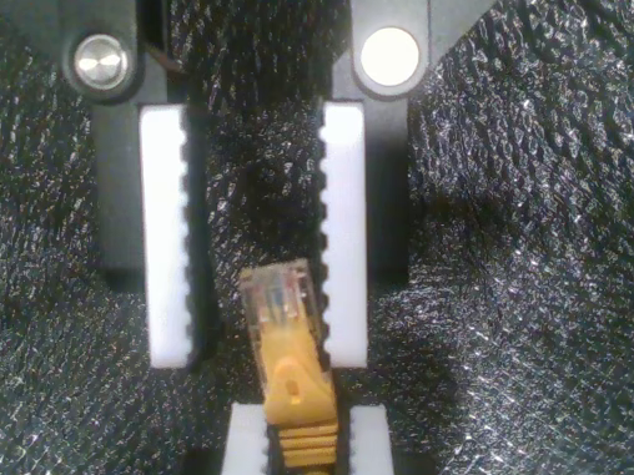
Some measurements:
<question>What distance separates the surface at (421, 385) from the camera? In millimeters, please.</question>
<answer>390 mm.</answer>
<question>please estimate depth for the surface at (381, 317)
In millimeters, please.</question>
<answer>398 mm.</answer>
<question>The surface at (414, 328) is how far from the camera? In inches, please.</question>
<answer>16 in.</answer>
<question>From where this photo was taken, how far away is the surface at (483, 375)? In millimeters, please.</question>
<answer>388 mm.</answer>
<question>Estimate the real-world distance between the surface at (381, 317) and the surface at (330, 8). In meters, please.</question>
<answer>0.17 m.</answer>
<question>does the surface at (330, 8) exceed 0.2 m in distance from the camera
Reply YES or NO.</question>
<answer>YES.</answer>
